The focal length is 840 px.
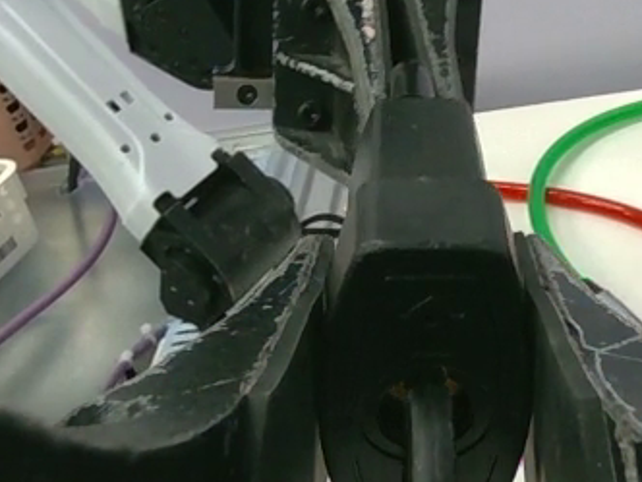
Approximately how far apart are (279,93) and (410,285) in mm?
139

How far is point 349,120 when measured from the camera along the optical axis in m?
0.22

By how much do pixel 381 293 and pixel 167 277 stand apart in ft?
1.39

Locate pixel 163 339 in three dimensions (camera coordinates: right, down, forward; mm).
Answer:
(-113, 71, 647)

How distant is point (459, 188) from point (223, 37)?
0.24 metres

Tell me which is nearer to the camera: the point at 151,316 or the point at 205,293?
the point at 205,293

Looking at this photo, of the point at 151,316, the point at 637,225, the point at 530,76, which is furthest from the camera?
the point at 530,76

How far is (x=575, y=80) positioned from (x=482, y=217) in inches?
28.27

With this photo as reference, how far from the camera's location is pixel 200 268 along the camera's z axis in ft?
1.66

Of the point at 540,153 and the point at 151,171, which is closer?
the point at 151,171

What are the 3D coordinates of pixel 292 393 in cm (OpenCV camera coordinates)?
(-0.3, 1.7, 10.1)

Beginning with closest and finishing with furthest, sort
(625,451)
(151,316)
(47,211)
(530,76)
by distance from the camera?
(625,451) < (151,316) < (530,76) < (47,211)

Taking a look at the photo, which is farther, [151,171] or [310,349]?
[151,171]

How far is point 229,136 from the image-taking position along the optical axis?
0.85 meters

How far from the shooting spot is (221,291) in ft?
1.68

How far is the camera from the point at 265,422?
0.09 meters

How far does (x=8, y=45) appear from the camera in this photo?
0.49 meters

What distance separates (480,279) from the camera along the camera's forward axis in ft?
0.35

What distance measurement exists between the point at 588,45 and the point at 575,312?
70.9cm

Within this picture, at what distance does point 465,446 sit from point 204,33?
0.26 metres

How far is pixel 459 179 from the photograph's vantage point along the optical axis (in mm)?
118

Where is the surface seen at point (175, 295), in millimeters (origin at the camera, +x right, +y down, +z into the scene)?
(-86, 31, 528)

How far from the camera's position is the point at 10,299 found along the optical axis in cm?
74.6
